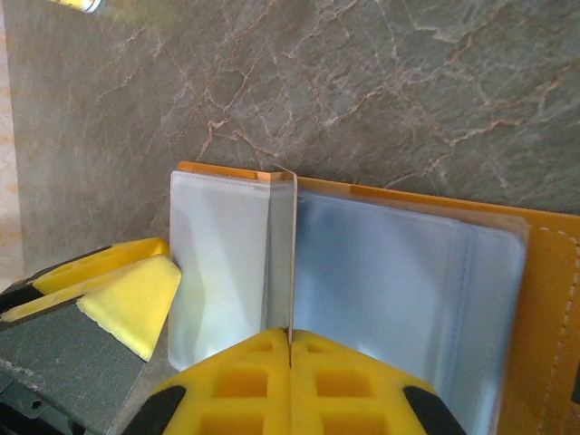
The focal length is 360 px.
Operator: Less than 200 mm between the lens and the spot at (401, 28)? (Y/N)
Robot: Y
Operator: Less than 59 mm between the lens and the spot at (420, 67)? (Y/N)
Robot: N
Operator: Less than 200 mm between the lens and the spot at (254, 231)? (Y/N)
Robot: Y
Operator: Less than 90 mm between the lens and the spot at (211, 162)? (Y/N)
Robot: N
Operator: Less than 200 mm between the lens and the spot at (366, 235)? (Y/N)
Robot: Y
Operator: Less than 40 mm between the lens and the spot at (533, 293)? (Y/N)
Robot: N
